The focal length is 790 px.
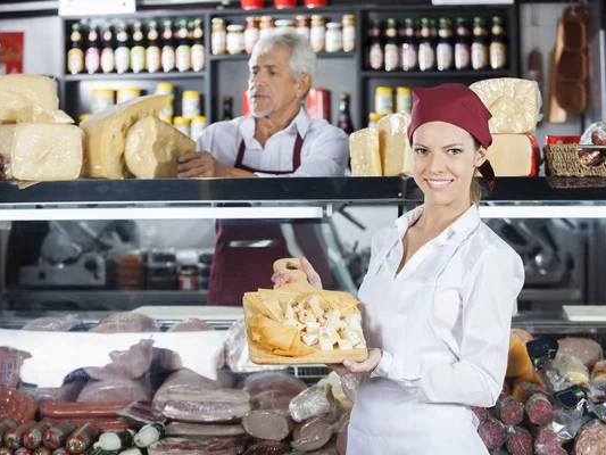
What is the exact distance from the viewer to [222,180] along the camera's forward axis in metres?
2.19

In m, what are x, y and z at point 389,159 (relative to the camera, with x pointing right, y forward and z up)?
(0.25, 2.32, 0.20)

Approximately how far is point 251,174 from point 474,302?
132 cm

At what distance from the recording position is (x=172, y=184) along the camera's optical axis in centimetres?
219

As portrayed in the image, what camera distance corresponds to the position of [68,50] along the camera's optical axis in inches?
216

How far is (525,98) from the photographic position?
2235 mm

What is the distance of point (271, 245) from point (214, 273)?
0.92 feet

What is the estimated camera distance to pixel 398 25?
5.37 metres

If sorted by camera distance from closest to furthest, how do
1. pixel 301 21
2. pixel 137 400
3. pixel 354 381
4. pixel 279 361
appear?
1. pixel 279 361
2. pixel 354 381
3. pixel 137 400
4. pixel 301 21

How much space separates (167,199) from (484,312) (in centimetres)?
98

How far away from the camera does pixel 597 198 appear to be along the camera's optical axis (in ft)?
6.96

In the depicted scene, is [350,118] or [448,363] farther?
[350,118]

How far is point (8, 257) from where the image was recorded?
2451mm

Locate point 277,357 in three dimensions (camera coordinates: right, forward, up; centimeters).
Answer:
(-5, 163, -27)

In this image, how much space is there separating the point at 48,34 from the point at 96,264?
3.73 m

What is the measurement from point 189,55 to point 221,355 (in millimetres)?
3355

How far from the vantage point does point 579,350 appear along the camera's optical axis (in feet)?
8.09

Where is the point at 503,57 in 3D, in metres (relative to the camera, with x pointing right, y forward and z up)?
(1.31, 5.22, 1.11)

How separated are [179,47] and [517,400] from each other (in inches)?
151

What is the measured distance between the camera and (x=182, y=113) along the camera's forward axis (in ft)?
18.0

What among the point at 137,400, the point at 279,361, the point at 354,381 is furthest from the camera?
the point at 137,400

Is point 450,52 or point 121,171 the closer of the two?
point 121,171

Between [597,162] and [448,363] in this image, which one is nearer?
[448,363]
